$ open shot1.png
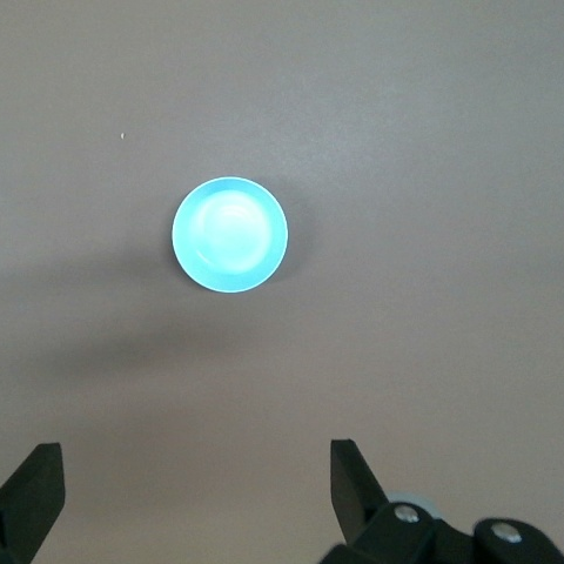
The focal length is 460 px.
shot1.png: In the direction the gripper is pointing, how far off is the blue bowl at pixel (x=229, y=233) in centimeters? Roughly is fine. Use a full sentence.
The remaining forward travel before the fingers are even with the blue bowl at pixel (x=229, y=233) is 36 centimeters.
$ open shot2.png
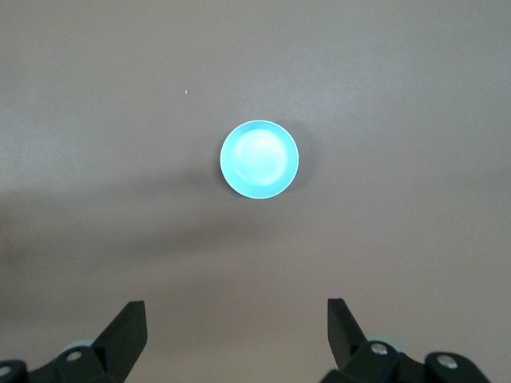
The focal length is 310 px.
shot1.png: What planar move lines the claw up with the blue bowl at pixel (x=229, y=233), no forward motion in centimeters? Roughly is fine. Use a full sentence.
Before approaching the blue bowl at pixel (x=229, y=233), the arm must first move 2 centimeters to the right and 7 centimeters up.
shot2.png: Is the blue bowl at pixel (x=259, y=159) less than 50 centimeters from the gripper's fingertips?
yes
